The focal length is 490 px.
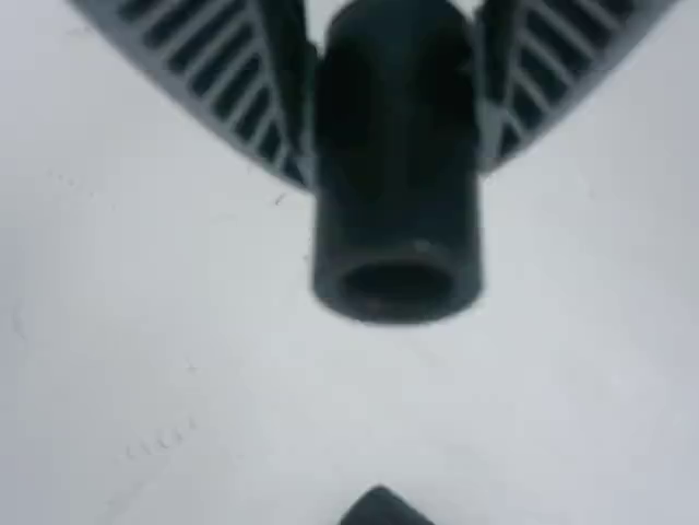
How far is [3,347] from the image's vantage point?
0.676 feet

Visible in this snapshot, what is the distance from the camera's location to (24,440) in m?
0.218
